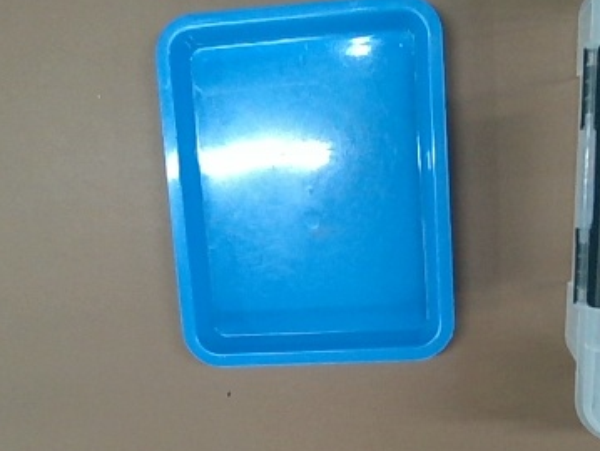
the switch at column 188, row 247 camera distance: No switch in view
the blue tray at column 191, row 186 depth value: 64.9 cm
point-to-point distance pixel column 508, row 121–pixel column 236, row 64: 26.5 cm
